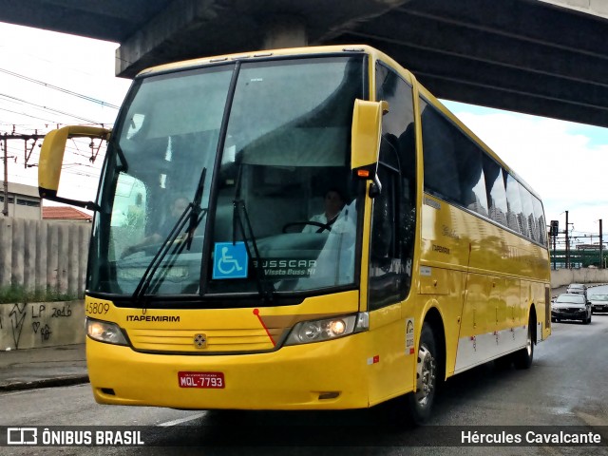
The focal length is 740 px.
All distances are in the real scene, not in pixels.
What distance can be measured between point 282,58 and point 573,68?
857 inches

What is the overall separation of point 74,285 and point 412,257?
12.4m

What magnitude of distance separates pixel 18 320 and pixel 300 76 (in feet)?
36.5

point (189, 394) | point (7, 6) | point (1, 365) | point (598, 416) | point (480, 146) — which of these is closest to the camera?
point (189, 394)

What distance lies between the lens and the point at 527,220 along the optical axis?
47.3ft

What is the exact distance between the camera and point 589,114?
31094 millimetres

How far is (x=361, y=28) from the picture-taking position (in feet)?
72.5

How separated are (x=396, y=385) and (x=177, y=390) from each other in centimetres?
190

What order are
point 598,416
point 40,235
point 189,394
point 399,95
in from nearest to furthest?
point 189,394 < point 399,95 < point 598,416 < point 40,235

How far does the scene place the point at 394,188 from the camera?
21.5 feet

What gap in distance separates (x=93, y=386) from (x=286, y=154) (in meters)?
2.47

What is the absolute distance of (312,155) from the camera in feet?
19.5

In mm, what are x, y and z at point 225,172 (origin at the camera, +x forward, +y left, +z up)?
(5902, 628, 446)

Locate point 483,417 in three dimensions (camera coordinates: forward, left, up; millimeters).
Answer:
(8188, -1992, -2108)

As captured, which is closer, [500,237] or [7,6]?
[500,237]

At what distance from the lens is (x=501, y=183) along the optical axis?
11984 millimetres

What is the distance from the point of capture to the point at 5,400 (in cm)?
986

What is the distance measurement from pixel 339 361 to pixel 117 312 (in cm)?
184

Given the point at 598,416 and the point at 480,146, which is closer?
the point at 598,416

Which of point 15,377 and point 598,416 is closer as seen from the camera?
point 598,416

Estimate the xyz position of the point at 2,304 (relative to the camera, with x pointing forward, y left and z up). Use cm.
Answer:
(1495, 613, -155)

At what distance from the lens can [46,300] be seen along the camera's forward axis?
16.2 metres

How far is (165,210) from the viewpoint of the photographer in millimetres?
5984
